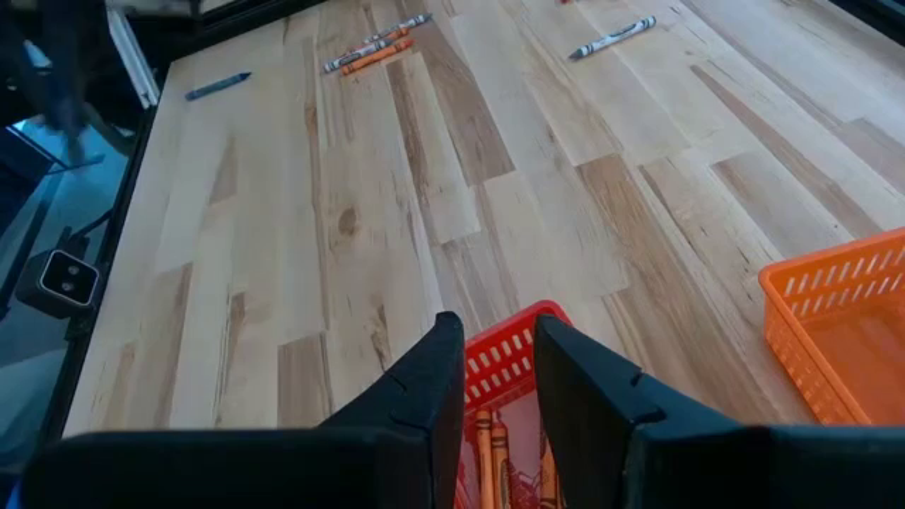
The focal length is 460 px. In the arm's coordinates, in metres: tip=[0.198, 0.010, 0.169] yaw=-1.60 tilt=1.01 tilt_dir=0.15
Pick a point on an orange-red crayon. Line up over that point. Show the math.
Orange-red crayon: pixel (482, 419)
Spot straight below the gripper: (567, 474)
Gap right in the image ≈ -0.045 m
Gap up in the image ≈ 0.031 m
Image right, in the arm's axes = (cos(yaw), sin(yaw)) = (cos(-1.60), sin(-1.60)) = (-0.029, -1.000)
Image up, in the arm's axes = (-sin(yaw), cos(yaw)) = (1.000, -0.029)
Move = gap right * image right + gap up * image up = -0.045 * (-0.029, -1.000) + 0.031 * (1.000, -0.029) = (0.032, 0.044) m
New position = tip + move = (0.198, 0.010) + (0.032, 0.044) = (0.230, 0.054) m
Length of the move = sqrt(0.032^2 + 0.044^2) = 0.054 m
Lined up already (within 0.02 m)? 0.054 >= 0.02, so no
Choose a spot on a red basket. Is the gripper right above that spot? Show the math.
Red basket: pixel (501, 386)
Spot straight below the gripper: (567, 474)
Gap right in the image ≈ -0.032 m
Gap up in the image ≈ 0.048 m
Image right, in the arm's axes = (cos(yaw), sin(yaw)) = (cos(-1.60), sin(-1.60)) = (-0.029, -1.000)
Image up, in the arm's axes = (-sin(yaw), cos(yaw)) = (1.000, -0.029)
Move = gap right * image right + gap up * image up = -0.032 * (-0.029, -1.000) + 0.048 * (1.000, -0.029) = (0.049, 0.031) m
New position = tip + move = (0.198, 0.010) + (0.049, 0.031) = (0.247, 0.041) m
Length of the move = sqrt(0.049^2 + 0.031^2) = 0.058 m
Lined up (within 0.02 m)? 0.058 >= 0.02, so no
